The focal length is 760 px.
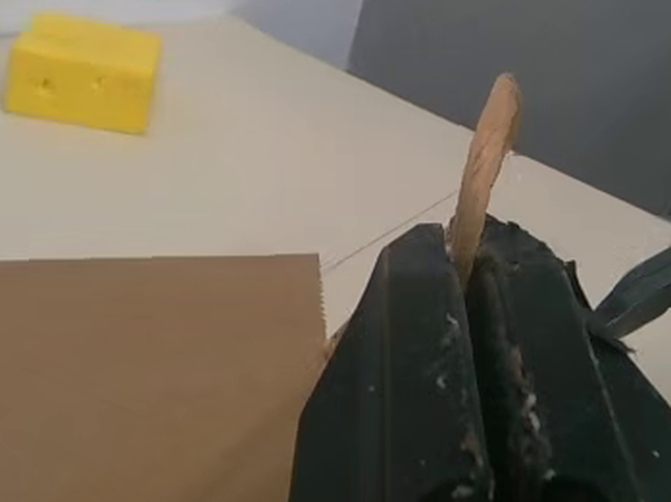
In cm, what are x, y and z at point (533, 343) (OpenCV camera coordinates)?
(1.7, 0.8, 6.5)

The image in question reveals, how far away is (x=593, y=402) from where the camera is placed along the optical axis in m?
0.060

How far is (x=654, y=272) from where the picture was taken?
9.24 inches

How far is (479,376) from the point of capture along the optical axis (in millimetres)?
68

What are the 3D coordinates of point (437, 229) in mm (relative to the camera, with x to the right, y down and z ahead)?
(11, -2, 83)

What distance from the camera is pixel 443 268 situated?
7.5 centimetres

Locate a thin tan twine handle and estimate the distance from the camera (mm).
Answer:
[483,170], 86 mm

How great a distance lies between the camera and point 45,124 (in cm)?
52.7

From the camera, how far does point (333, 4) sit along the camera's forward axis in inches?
38.87

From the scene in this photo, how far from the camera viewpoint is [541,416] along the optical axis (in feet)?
0.193

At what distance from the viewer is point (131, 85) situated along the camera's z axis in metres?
0.524
